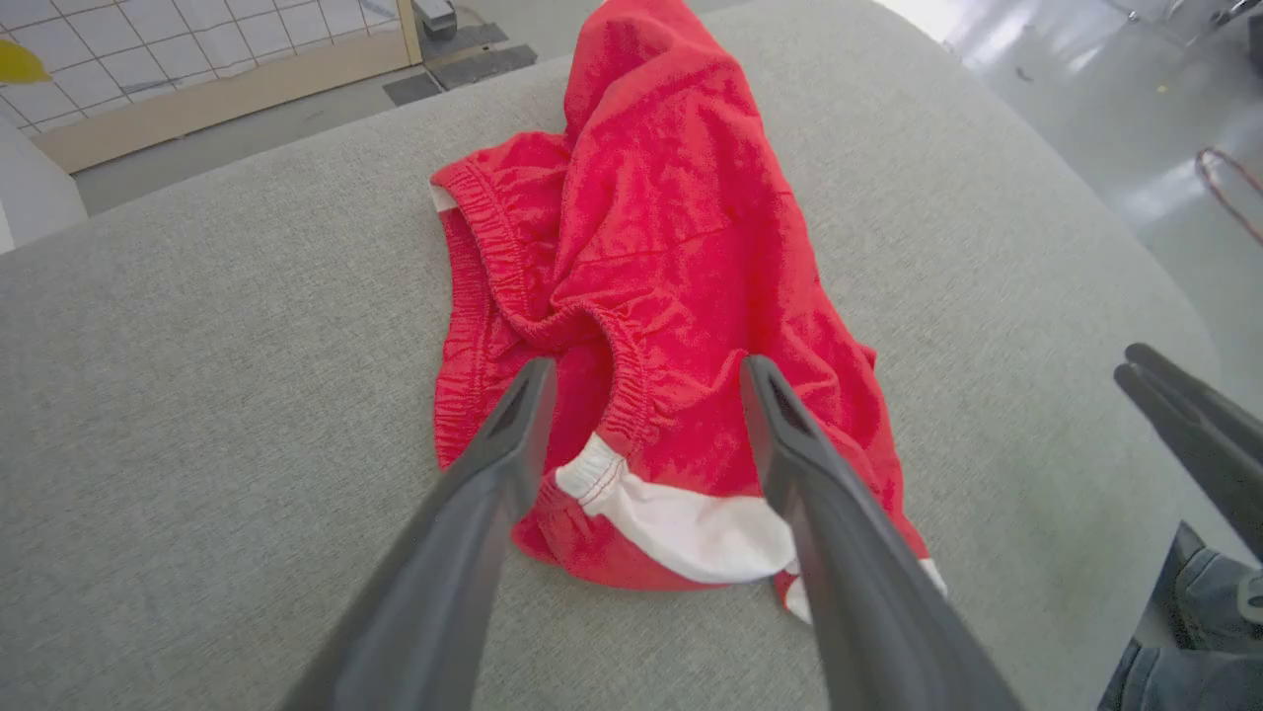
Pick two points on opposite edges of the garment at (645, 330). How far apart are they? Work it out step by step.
Real size ≈ 18.4 cm
Edge pixels: (436, 399), (817, 274)
Size in pixels = √((817 - 436)² + (399 - 274)²) = 401 px
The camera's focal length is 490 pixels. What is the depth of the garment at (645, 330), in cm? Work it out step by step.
Distance = focal length × real size / size in pixels = 490 × 18.4 / 401 = 22.5 cm
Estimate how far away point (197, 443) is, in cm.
17.8
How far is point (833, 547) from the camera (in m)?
0.072
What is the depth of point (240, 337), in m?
0.198
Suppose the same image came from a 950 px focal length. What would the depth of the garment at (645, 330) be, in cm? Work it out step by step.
Distance = focal length × real size / size in pixels = 950 × 18.4 / 401 = 43.6 cm
